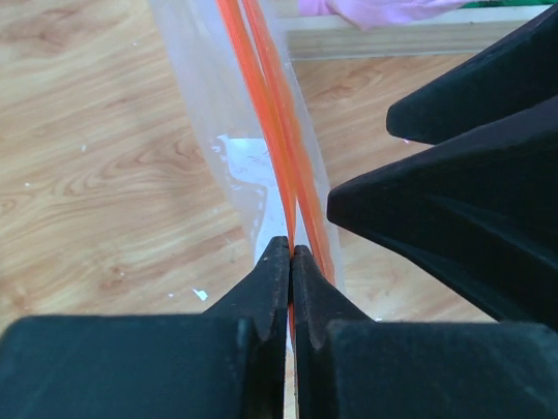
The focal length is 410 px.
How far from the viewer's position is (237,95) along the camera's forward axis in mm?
415

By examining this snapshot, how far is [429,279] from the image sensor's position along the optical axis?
0.380 m

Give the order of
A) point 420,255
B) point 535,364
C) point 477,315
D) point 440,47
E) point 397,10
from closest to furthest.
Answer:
point 535,364, point 420,255, point 397,10, point 477,315, point 440,47

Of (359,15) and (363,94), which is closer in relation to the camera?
(359,15)

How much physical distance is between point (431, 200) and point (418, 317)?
30.3cm

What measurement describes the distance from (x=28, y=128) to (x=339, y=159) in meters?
0.320

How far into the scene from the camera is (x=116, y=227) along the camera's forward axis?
1.303ft

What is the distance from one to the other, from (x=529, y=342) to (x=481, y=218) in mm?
71

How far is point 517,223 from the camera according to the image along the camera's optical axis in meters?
0.093

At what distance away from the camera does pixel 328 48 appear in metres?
0.409

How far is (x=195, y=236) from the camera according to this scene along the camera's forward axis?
394 millimetres

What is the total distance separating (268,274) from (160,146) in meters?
0.335

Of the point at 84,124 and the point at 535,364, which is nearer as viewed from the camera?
the point at 535,364

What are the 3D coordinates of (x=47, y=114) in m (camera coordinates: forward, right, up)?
(0.422, -0.240, 0.099)

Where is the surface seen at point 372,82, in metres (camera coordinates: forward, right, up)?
(0.422, 0.099, 0.135)

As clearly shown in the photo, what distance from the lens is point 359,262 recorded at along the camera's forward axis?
385mm

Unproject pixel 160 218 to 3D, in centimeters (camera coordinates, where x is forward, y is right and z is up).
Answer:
(39.8, -11.5, -0.9)

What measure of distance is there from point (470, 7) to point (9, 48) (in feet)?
1.580

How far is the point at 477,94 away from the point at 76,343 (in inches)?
5.88

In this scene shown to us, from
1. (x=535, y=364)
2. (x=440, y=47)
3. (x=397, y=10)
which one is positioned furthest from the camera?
(x=440, y=47)

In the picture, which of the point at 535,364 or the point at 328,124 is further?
the point at 328,124

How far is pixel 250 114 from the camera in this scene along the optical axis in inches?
16.18

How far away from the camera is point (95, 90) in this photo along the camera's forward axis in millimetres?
426
